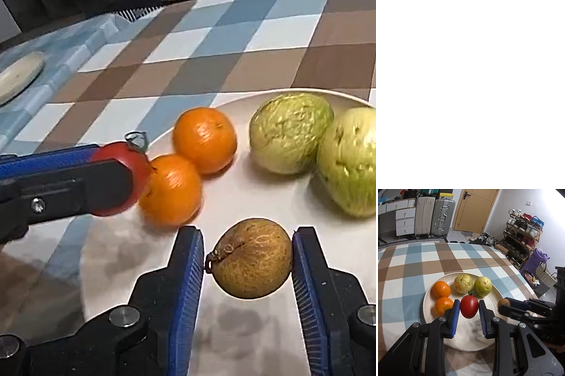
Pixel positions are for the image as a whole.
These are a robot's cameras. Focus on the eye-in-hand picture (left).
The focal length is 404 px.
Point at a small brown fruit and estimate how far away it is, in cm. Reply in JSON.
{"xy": [251, 258], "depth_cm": 12.1}
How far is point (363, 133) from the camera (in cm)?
19.0
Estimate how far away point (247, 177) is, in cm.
26.2
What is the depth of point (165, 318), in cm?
8.1
